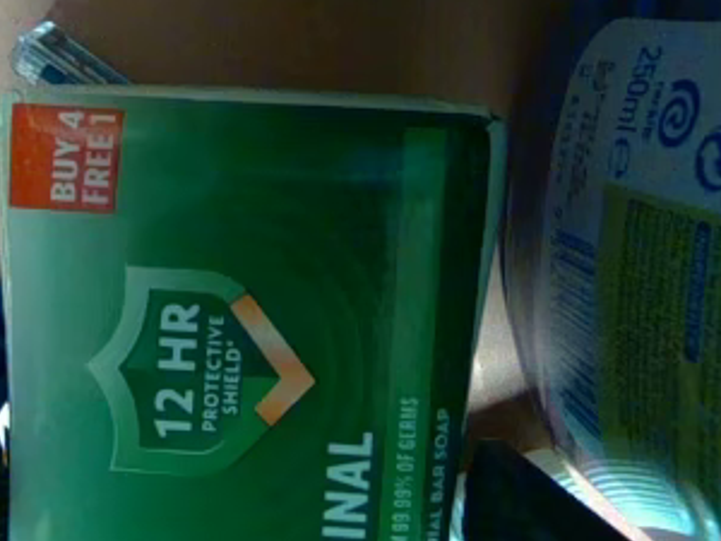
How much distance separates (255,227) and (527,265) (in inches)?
1.84

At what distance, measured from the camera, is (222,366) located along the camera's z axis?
78mm

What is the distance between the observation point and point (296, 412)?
0.079 metres

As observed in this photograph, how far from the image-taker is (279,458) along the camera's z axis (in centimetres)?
7.9

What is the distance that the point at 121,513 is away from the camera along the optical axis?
7.8cm

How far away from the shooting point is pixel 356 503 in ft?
0.264

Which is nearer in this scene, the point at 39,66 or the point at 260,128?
the point at 260,128

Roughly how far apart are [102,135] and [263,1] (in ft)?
0.153

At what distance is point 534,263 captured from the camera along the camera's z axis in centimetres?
10.8

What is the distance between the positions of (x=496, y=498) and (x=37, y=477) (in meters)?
0.052

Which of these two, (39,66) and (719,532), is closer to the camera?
(719,532)

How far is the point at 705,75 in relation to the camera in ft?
0.267

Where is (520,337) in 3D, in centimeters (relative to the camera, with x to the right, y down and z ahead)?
(2.3, 1.0, 12.0)

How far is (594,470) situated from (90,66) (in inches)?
3.40

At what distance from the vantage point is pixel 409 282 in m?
0.079

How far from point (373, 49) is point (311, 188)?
4.7cm

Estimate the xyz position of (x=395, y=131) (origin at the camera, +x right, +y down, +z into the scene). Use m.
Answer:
(0.003, -0.014, 0.078)

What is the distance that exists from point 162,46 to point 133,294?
0.161 ft

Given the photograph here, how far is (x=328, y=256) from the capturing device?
7.8cm

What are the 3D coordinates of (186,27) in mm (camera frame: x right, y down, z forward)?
(-26, -36, 110)

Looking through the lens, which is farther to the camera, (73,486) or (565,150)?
(565,150)
